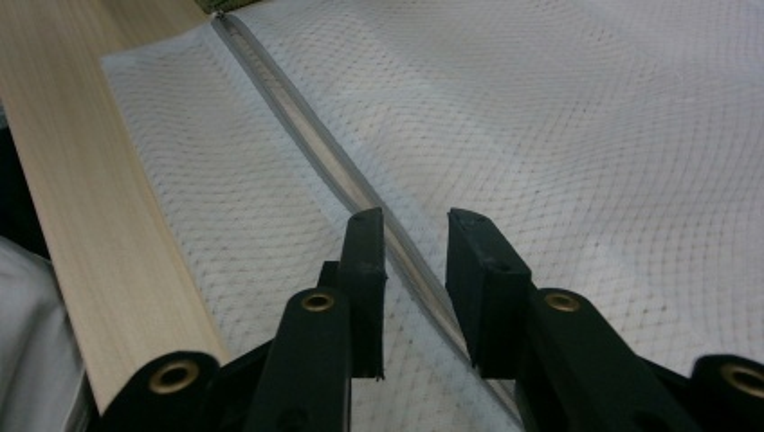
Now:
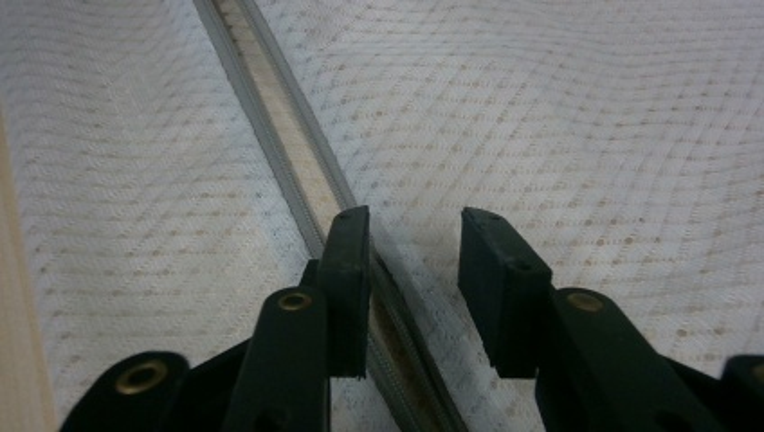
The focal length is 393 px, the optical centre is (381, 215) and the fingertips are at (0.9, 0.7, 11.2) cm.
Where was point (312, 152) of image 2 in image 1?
[338, 161]
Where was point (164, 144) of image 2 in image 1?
[240, 154]
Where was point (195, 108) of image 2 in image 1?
[257, 132]
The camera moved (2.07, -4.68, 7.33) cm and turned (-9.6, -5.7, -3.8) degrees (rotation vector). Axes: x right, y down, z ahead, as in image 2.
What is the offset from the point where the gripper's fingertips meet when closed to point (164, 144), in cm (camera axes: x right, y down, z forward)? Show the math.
Match in image 1: (240, 154)
Lens distortion: small
With the camera's turn undone = (240, 154) rotated by (9.6, 5.7, 3.8) degrees = (284, 79)
Disparity in x = 284 - 164 = 120 px
Pixels from centre = 284 - 381 = -97 px
Depth = (focal length · move right - pixels from centre · move ahead) / disparity = (393 · 2.07 - (-97) · 7.33) / 120 = (813.51 - (-711.01)) / 120 = 1524.52 / 120 = 12.7 cm
Right of the camera = (x - centre x) · depth / focal length = (164 - 381) · 12.7 / 393 = -7.0 cm
Down from the camera = (y - centre y) · depth / focal length = (144 - 215) · 12.7 / 393 = -2.3 cm
Offset = (right, down, depth) - fingertips = (-7.0, -2.3, 12.7) - (0.9, 0.7, 11.2) = (-7.9, -3.0, 1.5) cm
Between the fingers? no
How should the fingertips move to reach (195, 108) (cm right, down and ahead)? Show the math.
Match in image 1: (257, 132)
Lens distortion: small
With the camera's turn undone = (257, 132) rotated by (9.6, 5.7, 3.8) degrees = (302, 56)
Disparity in x = 302 - 195 = 107 px
Pixels from centre = 302 - 381 = -79 px
Depth = (focal length · move right - pixels from centre · move ahead) / disparity = (393 · 2.07 - (-79) · 7.33) / 107 = (813.51 - (-579.07)) / 107 = 1392.58 / 107 = 13.0 cm
Right of the camera = (x - centre x) · depth / focal length = (195 - 381) · 13.0 / 393 = -6.2 cm
Down from the camera = (y - centre y) · depth / focal length = (108 - 215) · 13.0 / 393 = -3.5 cm
Offset = (right, down, depth) - fingertips = (-6.2, -3.5, 13.0) - (0.9, 0.7, 11.2) = (-7.1, -4.2, 1.8) cm
Between the fingers? no
